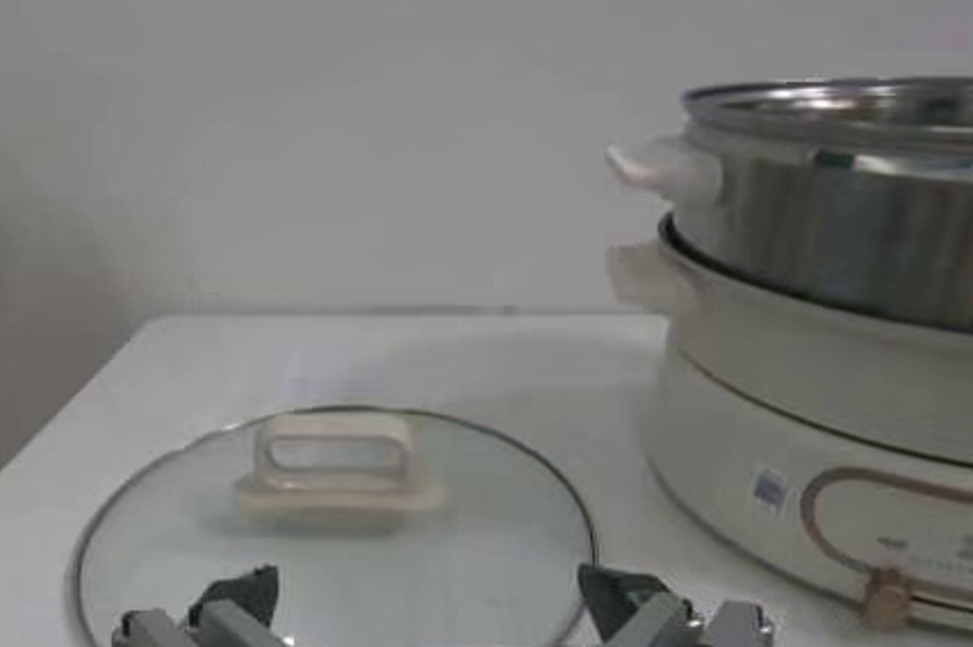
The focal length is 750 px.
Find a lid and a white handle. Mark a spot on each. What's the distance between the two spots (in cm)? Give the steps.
Lid: pixel (418, 522), depth ≈ 43.3 cm
White handle: pixel (666, 167), depth ≈ 36.0 cm
Gap in the image plane ≈ 21.7 cm
Depth gap = 43.3 - 36.0 = 7.3 cm
Distance = √(gap in the image plane² + depth gap²) = √(21.7² + 7.3²) = 22.9 cm
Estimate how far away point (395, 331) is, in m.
0.706
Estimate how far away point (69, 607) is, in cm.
37.7
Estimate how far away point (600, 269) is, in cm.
71.8
